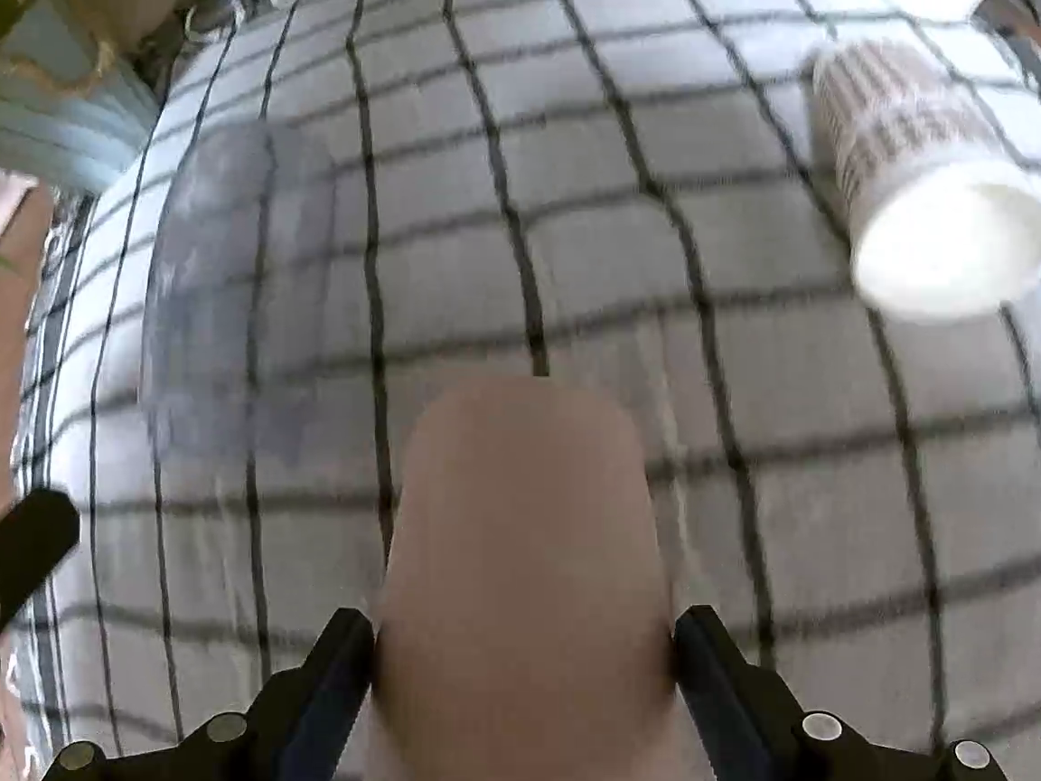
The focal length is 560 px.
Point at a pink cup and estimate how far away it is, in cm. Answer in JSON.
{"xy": [525, 630], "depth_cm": 9.3}
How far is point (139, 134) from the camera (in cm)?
28.2
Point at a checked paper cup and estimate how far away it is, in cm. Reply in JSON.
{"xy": [923, 186], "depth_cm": 10.1}
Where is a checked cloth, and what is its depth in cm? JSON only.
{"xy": [697, 412], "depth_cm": 16.5}
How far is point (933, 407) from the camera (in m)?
0.145
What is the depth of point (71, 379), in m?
0.251
